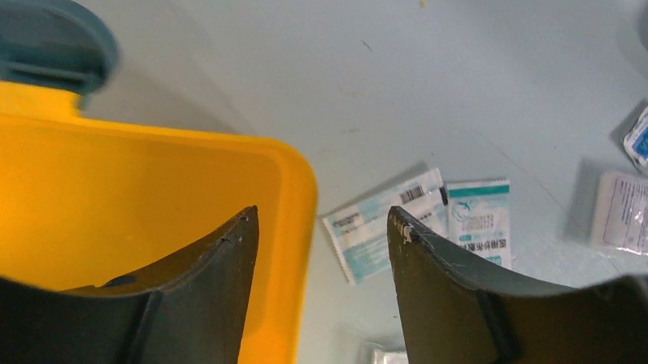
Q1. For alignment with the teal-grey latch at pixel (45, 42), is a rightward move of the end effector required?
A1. No

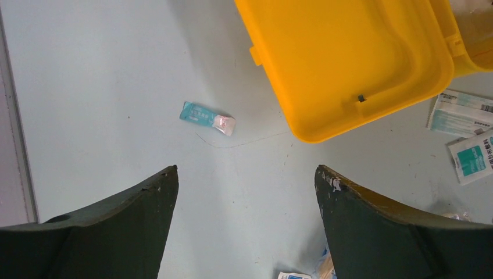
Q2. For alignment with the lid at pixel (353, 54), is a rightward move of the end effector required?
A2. Yes

